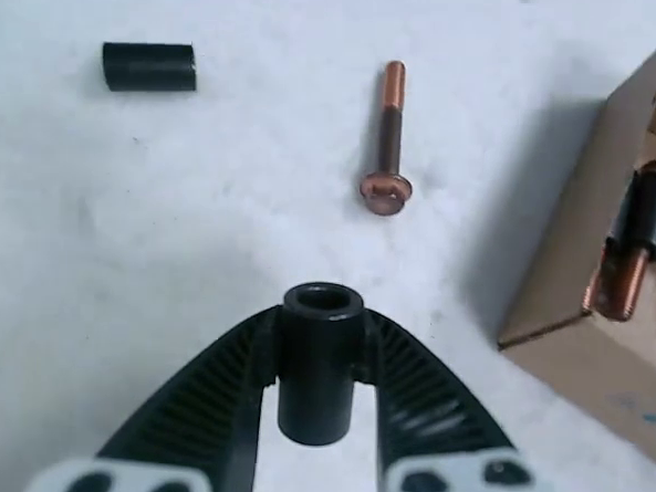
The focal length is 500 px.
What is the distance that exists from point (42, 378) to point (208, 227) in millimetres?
72

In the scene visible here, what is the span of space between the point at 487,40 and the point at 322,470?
219 mm

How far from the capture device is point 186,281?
17.8 cm

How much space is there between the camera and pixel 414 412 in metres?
0.088

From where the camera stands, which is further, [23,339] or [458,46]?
[458,46]

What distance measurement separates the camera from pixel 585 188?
0.208 m

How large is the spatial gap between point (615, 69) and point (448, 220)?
0.147m

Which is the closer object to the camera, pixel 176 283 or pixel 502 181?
pixel 176 283

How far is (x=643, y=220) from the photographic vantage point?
198 millimetres

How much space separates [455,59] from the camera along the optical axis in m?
0.247

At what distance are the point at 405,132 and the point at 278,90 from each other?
0.193ft

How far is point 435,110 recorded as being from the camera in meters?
0.232

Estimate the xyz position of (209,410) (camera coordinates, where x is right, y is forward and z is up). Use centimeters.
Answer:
(-2.1, 9.0, -3.0)

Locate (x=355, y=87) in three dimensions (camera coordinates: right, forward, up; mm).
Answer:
(13, 228, 72)

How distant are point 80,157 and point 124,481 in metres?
0.148

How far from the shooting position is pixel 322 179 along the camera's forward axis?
0.205 metres

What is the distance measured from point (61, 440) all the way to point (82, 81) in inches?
5.29

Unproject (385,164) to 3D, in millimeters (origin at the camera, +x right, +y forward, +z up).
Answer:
(24, 204, 34)

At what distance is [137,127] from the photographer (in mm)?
198

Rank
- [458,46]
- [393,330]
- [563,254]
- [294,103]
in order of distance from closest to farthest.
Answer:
[393,330] → [563,254] → [294,103] → [458,46]

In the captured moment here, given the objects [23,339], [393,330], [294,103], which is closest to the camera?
[393,330]

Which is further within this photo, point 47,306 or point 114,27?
point 114,27

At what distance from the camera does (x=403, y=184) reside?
0.193 metres
